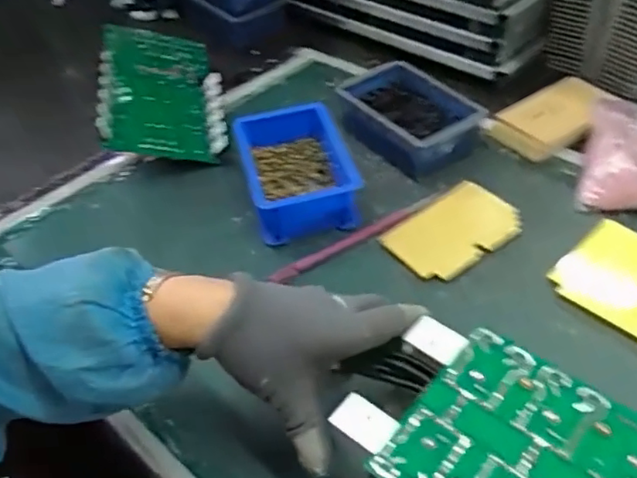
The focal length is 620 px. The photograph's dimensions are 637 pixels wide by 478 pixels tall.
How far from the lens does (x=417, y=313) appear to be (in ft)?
1.399

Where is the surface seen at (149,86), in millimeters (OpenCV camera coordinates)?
(-205, -185, 748)

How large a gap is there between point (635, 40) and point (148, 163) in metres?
0.560

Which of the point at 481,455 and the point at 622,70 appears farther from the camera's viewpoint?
the point at 622,70

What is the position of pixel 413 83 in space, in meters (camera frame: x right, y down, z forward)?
(0.109, -0.178, 0.704)

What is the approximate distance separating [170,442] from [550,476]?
0.869 feet

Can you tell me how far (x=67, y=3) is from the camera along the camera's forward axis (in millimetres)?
1063

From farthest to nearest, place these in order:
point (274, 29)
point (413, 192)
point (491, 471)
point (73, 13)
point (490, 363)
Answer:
1. point (73, 13)
2. point (274, 29)
3. point (413, 192)
4. point (490, 363)
5. point (491, 471)

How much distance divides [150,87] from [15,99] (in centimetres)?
32.8

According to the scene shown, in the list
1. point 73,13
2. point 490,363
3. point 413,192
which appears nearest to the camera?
point 490,363

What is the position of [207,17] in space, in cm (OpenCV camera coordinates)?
(-16.2, -32.4, 90.4)

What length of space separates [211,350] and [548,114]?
47.3cm

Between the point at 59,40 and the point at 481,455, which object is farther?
the point at 59,40

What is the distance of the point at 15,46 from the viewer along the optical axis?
39.02 inches

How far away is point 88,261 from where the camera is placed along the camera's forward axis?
38.8 cm

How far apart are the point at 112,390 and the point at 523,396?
0.245 meters

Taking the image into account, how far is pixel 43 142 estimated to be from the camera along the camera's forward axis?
2.904 ft

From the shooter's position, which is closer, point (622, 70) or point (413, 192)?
point (413, 192)

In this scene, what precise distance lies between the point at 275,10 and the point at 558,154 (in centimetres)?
45.3

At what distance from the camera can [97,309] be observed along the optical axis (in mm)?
359

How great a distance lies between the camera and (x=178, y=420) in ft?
1.518

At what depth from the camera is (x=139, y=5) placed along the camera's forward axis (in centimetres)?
98.3

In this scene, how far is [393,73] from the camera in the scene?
2.338ft
